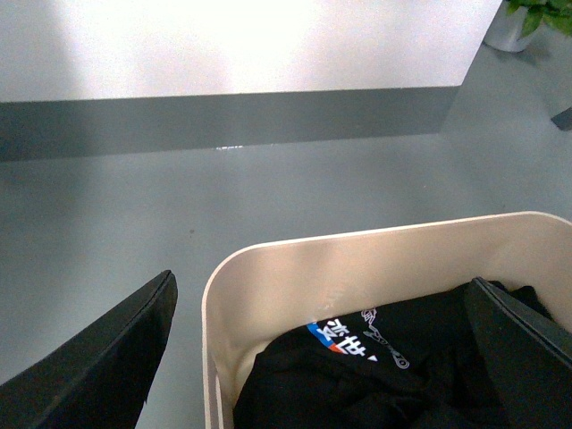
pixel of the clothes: (375, 384)
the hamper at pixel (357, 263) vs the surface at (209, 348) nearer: The surface at (209, 348)
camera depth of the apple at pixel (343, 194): Not in frame
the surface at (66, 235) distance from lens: 0.575m
